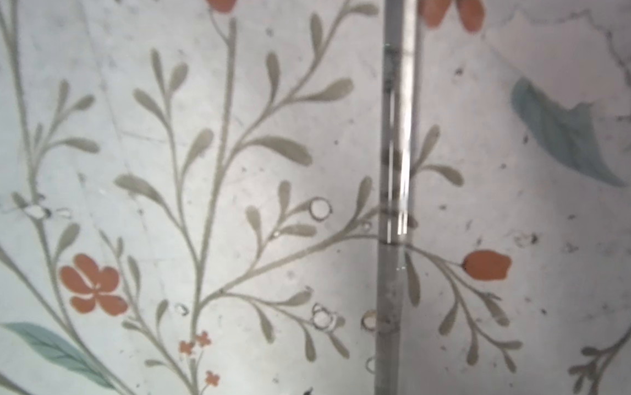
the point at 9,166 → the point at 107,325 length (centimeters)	4.0
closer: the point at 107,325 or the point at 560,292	point at 560,292
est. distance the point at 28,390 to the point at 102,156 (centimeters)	6.8
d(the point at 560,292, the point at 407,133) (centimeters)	5.1
